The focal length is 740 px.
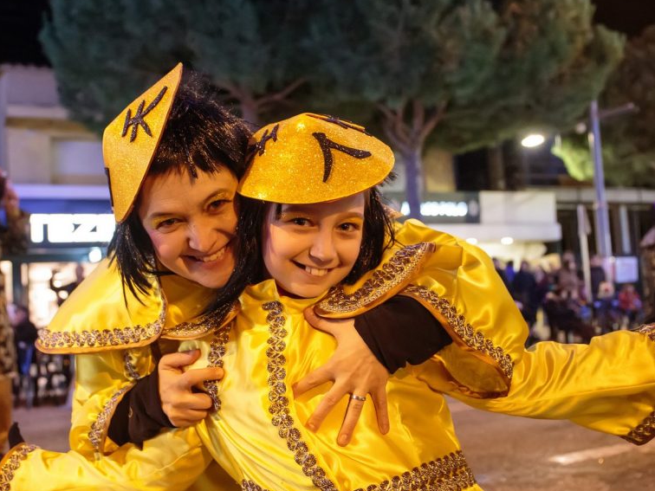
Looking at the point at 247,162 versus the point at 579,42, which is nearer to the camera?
the point at 247,162

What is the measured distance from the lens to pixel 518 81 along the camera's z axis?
543 inches

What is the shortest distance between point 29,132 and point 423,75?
30.1ft

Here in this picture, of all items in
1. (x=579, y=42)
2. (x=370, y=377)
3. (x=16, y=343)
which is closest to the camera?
(x=370, y=377)

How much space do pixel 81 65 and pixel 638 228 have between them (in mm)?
21991

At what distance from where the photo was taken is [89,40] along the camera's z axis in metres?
12.8

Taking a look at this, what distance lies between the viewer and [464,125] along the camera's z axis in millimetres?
14864

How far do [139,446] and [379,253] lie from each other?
2.40 feet

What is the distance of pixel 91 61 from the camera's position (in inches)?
505

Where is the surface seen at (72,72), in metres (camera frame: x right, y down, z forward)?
(-4.59, -3.12, 13.24)

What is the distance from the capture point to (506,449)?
4.90 meters

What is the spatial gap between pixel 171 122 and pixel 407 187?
42.9 feet

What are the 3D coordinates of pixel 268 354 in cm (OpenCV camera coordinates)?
(-12, 22, 150)

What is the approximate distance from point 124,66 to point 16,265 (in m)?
5.43

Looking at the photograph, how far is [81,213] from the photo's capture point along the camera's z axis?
15.9m

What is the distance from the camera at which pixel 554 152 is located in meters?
24.6

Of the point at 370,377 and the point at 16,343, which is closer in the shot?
the point at 370,377

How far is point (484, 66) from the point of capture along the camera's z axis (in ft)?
42.5

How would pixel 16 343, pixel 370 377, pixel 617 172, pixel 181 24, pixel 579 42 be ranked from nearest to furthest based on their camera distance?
1. pixel 370 377
2. pixel 16 343
3. pixel 181 24
4. pixel 579 42
5. pixel 617 172

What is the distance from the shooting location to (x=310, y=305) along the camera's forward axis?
60.7 inches

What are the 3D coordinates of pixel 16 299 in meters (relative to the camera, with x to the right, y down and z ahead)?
(-6.57, 1.14, 15.46)

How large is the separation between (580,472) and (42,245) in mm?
13530

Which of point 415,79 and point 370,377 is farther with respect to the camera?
point 415,79
